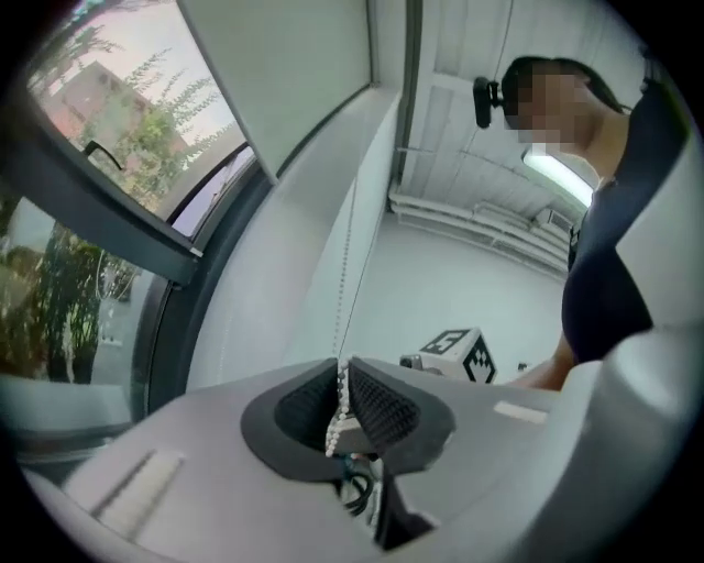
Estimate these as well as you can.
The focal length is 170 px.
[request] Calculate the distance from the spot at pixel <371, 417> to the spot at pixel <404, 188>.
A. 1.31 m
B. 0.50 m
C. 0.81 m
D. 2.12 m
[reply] D
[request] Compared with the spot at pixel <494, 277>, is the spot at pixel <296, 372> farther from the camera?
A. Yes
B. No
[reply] B
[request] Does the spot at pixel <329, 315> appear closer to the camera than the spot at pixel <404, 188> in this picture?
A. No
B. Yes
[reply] B
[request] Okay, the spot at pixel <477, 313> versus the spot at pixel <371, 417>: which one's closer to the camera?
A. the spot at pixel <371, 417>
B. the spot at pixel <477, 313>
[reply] A
